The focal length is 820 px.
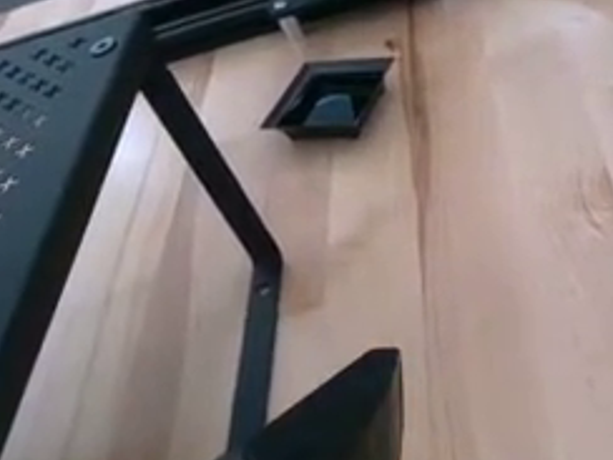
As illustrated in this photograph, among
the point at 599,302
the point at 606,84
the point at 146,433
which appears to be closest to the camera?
the point at 599,302

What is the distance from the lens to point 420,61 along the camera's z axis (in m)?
0.49

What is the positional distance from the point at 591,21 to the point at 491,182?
13.9 centimetres

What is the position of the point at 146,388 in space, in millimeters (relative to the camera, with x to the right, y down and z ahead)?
(-68, 71, 382)

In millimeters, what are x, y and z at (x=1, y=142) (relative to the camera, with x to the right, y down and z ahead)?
(-95, -28, 285)

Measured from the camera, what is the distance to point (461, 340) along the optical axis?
327 millimetres

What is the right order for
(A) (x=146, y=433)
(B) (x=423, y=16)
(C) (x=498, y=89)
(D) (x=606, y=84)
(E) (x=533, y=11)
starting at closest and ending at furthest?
1. (A) (x=146, y=433)
2. (D) (x=606, y=84)
3. (C) (x=498, y=89)
4. (E) (x=533, y=11)
5. (B) (x=423, y=16)

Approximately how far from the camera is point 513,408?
294 mm

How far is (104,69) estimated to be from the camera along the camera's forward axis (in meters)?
0.30

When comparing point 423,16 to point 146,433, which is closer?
point 146,433

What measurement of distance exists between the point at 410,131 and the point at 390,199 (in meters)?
0.05

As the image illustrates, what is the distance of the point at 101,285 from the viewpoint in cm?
45.0

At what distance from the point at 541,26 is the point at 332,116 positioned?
0.444ft

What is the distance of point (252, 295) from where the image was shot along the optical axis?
1.302 ft

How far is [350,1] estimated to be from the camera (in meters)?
0.55

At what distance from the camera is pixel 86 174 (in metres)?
0.26

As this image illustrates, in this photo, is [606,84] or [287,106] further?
[287,106]

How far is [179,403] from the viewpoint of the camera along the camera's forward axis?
366 millimetres

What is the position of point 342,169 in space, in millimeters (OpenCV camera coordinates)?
(21, -32, 442)

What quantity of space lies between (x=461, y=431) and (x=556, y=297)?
70 mm

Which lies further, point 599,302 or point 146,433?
point 146,433

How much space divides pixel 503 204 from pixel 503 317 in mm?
68

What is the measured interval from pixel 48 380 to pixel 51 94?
0.17 meters
